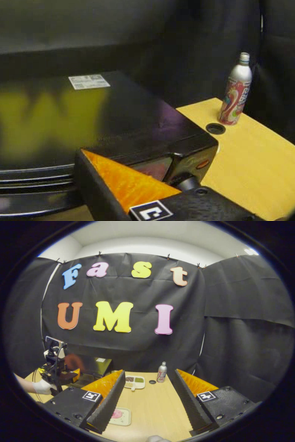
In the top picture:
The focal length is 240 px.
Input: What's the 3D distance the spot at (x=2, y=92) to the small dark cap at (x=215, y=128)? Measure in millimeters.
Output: 456
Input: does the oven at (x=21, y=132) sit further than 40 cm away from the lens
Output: No.
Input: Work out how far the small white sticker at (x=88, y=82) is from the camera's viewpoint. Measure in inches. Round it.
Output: 11
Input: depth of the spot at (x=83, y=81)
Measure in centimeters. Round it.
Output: 28
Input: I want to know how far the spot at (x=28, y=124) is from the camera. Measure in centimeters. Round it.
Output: 18
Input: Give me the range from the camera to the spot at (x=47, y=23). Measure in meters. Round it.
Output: 0.45
